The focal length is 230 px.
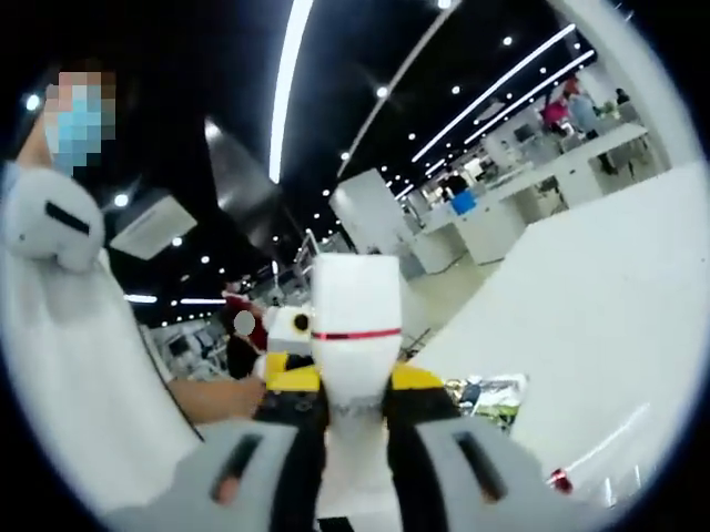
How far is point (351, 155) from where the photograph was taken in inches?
154.80

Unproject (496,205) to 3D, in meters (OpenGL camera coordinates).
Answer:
(1.550, 0.639, -2.196)

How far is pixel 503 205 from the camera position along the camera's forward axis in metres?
2.18

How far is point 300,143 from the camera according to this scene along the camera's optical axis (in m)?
2.94

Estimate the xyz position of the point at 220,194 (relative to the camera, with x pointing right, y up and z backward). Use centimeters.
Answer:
(-56.3, 28.3, -80.9)

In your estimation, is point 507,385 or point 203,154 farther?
point 203,154

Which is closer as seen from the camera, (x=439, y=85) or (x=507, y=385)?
(x=507, y=385)

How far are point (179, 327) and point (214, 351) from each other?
1.13 metres

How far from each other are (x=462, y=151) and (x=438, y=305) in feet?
14.88

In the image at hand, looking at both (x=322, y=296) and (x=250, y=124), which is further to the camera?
(x=250, y=124)

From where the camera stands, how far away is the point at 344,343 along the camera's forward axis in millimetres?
87

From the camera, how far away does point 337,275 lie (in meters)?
0.09

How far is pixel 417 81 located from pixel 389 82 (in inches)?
28.14

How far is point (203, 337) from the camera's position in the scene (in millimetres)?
4477

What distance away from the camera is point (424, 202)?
16.880ft

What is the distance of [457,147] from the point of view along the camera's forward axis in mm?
5035

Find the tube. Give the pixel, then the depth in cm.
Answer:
(355, 331), 8.8 cm

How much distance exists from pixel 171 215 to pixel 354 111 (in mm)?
2730
